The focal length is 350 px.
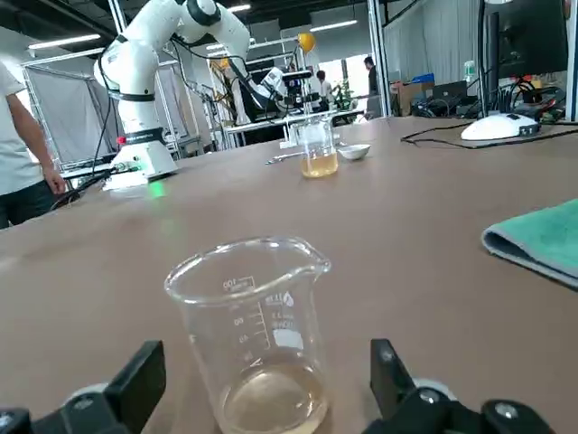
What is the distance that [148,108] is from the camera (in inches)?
41.18

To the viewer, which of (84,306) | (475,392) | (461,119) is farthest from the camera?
(461,119)

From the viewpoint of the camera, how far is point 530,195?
14.02 inches

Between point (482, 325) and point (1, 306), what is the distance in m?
0.410

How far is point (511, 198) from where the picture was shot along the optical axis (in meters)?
0.358

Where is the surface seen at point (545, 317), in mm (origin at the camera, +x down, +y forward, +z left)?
(52, 182, -134)

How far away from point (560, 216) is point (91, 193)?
3.790 feet

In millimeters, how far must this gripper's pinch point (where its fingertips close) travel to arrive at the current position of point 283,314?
14

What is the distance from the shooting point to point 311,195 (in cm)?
52.7

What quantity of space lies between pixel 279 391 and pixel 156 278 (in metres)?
0.211

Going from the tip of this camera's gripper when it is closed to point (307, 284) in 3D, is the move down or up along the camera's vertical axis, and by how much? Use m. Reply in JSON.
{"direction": "up", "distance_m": 0.022}

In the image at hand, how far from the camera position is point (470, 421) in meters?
0.093

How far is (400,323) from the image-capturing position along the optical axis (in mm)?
200

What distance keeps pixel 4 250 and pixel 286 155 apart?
0.672 m

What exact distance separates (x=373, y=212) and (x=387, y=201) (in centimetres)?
4.3

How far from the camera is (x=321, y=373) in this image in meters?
0.172

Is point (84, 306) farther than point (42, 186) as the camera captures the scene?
No

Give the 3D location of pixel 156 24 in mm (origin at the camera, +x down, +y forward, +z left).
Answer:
(-548, 981, 378)

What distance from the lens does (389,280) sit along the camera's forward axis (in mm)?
248

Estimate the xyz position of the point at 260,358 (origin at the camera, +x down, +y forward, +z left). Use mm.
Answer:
(67, 166, 14)

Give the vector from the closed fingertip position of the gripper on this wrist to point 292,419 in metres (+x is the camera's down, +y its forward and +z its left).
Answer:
(0.032, -0.006, -0.009)

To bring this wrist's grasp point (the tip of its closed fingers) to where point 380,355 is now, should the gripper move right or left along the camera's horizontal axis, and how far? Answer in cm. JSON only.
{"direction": "right", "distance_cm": 4.0}

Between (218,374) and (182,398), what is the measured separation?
26mm

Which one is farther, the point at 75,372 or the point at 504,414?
the point at 75,372

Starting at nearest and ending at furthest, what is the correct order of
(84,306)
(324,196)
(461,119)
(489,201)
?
(84,306) → (489,201) → (324,196) → (461,119)

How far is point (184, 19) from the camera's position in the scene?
1029 millimetres
